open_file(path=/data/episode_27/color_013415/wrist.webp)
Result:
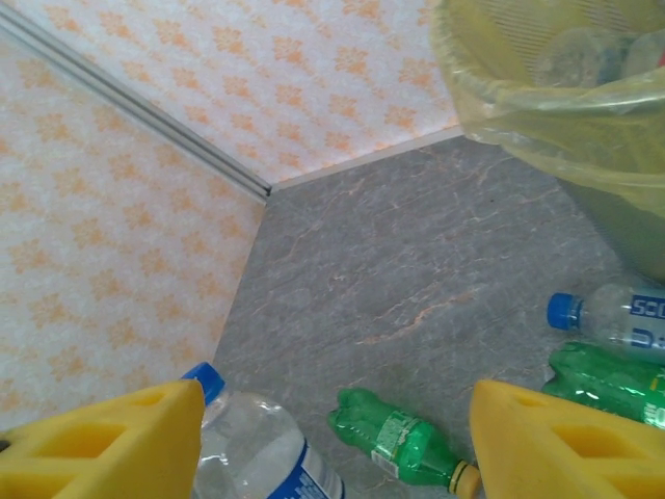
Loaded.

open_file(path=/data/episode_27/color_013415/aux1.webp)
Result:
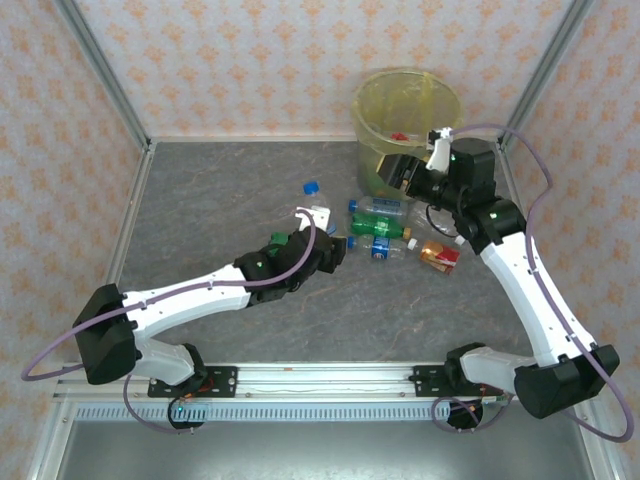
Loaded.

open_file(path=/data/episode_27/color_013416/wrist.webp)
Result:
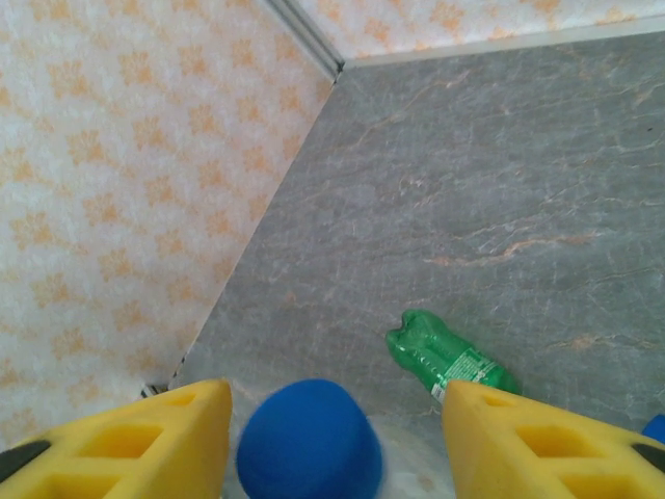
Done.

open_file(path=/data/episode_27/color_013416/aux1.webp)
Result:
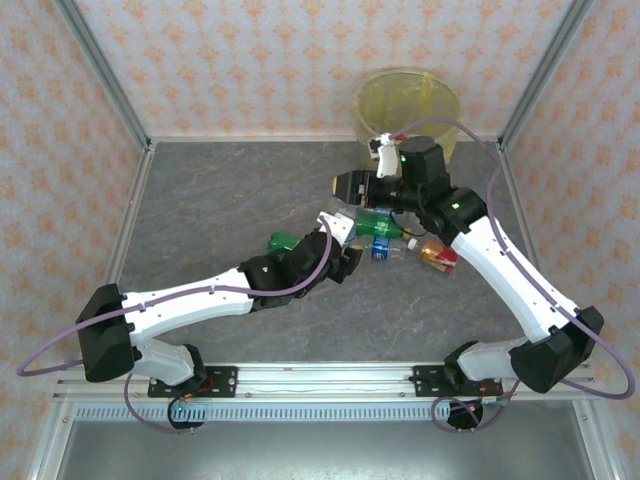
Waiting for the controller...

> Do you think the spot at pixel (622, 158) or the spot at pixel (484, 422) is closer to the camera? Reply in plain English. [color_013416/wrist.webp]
That would be the spot at pixel (484, 422).
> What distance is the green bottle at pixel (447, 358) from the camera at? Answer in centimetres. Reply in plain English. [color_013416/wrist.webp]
It's 35.5 cm away.
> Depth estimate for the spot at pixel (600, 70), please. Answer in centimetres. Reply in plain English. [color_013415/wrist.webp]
Around 28.2 cm.
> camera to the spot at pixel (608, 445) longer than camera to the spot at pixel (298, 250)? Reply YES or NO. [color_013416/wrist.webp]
NO
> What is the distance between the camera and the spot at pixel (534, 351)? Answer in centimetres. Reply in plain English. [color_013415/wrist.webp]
That's 39.4 cm.
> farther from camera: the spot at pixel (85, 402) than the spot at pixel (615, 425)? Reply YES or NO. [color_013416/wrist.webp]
YES
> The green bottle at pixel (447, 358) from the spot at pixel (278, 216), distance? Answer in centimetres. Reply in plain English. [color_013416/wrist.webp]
I'd say 43.4 cm.
